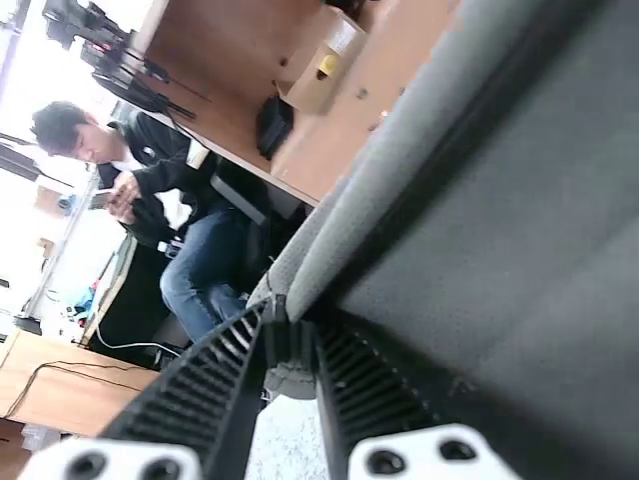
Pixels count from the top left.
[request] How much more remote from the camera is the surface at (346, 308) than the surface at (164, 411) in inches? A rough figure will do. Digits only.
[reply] 2
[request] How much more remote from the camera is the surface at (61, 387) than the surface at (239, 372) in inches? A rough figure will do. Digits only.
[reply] 63
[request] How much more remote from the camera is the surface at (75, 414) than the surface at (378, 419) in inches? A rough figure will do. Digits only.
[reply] 62
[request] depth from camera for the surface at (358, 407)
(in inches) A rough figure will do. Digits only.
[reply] 3
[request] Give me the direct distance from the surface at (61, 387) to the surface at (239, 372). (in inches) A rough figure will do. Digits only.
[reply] 75
